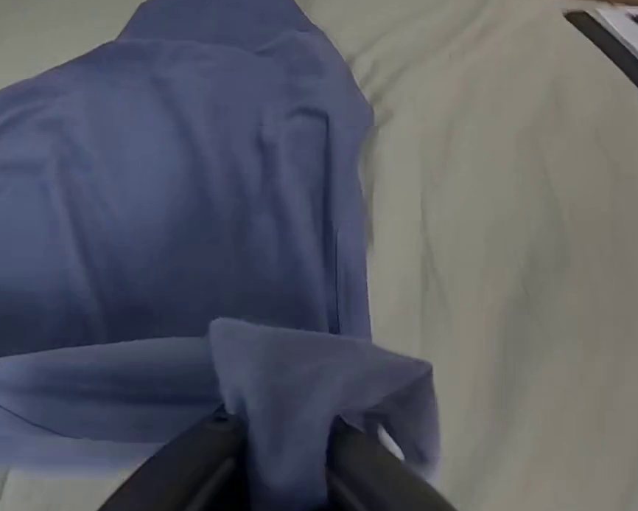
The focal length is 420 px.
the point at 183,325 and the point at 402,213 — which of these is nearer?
the point at 183,325

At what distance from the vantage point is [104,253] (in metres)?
0.252

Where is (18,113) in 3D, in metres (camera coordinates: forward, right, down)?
(0.323, -0.294, -0.137)

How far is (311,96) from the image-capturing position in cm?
28.2

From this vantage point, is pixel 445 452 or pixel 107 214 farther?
pixel 107 214

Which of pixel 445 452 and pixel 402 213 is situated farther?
pixel 402 213

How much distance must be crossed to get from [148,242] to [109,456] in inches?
5.27

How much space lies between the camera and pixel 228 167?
0.273 m

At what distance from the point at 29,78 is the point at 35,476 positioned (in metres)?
0.403

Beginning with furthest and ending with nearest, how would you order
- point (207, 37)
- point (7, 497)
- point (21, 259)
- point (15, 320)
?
point (207, 37) → point (21, 259) → point (15, 320) → point (7, 497)

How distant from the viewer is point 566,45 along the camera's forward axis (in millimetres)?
330

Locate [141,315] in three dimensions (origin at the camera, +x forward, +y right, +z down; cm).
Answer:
(23.0, -10.3, 3.7)

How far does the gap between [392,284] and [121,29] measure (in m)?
0.402

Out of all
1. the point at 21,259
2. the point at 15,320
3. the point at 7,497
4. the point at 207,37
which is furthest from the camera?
the point at 207,37

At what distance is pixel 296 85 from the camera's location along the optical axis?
29.5 centimetres

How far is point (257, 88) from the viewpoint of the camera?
0.307 meters

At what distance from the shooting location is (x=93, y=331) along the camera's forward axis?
227 mm

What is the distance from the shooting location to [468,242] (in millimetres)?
245

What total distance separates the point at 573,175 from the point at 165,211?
0.284 meters

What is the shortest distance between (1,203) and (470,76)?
0.404 m

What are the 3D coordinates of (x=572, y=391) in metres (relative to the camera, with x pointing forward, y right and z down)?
(0.201, 0.142, 0.077)

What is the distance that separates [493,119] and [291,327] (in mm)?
213

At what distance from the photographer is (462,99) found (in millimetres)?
297
